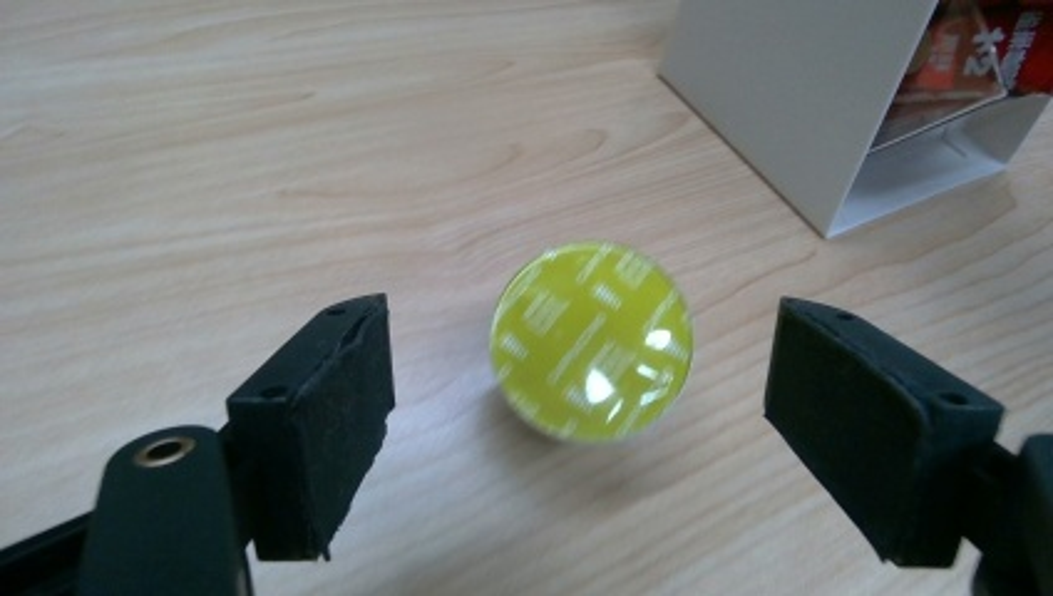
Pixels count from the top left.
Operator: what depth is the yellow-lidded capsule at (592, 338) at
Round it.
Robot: around 14 cm
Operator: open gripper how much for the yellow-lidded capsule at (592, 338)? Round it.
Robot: around 5 cm
